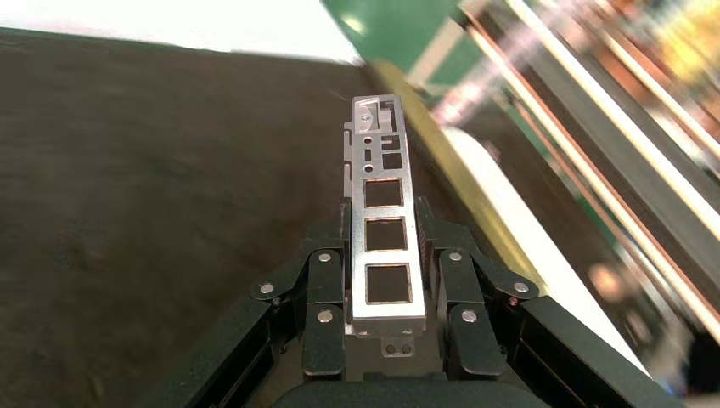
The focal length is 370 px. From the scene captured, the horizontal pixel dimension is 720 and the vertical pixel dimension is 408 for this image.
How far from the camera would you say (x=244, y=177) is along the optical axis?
27.5cm

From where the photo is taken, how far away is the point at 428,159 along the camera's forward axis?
1.301 feet

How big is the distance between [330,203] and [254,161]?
6.9cm

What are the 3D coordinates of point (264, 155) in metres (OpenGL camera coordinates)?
(-0.078, 0.043, -0.297)

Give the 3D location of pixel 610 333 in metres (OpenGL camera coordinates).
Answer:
(0.320, -0.161, -0.470)

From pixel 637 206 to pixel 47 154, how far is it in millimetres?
967

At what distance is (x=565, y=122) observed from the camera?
34.08 inches

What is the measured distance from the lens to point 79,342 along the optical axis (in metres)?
0.175

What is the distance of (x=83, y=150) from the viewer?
0.729 ft

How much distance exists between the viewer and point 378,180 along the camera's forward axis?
163 millimetres

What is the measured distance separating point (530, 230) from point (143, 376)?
468mm

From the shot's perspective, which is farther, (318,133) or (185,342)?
(318,133)

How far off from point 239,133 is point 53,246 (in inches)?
5.73

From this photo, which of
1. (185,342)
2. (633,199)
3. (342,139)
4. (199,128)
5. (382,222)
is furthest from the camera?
(633,199)

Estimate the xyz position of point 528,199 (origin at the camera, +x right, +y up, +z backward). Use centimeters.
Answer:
(58.5, 3.2, -128.5)

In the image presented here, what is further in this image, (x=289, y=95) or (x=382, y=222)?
(x=289, y=95)

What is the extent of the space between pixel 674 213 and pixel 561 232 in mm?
523

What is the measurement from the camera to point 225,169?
10.64 inches

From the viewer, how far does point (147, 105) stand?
26.3 centimetres

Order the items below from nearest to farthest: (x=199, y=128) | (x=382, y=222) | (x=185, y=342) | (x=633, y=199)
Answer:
(x=382, y=222) < (x=185, y=342) < (x=199, y=128) < (x=633, y=199)

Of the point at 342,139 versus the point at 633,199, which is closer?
the point at 342,139

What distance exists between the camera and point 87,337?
0.178m

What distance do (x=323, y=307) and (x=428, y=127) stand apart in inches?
14.11
